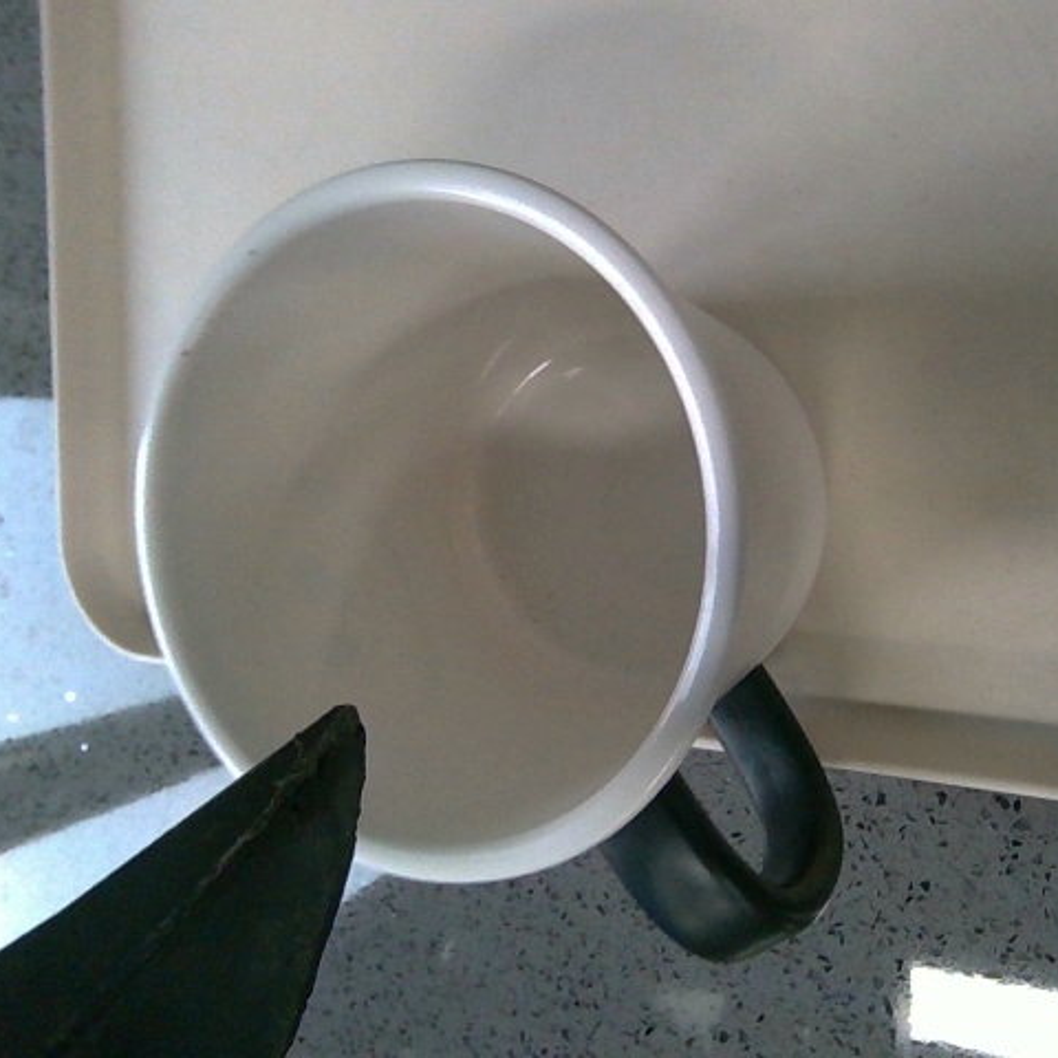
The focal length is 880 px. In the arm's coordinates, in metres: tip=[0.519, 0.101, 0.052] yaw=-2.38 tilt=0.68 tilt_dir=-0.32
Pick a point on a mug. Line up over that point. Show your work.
Mug: at (472, 490)
Going straight down, the gripper lands at: (837, 680)
Gap right in the image ~ -0.080 m
Gap up in the image ~ 0.039 m
Image right, in the arm's axes = (cos(yaw), sin(yaw)) = (cos(-2.38), sin(-2.38)) = (-0.724, -0.690)
Image up, in the arm's axes = (-sin(yaw), cos(yaw)) = (0.690, -0.724)
Move = gap right * image right + gap up * image up = -0.080 * (-0.724, -0.690) + 0.039 * (0.690, -0.724) = (0.085, 0.027) m
New position = tip + move = (0.519, 0.101) + (0.085, 0.027) = (0.604, 0.128) m
Distance to move = sqrt(0.085**2 + 0.027**2) = 0.089 m
Lined up before moving (within 0.02 m)? 0.089 >= 0.02, so no
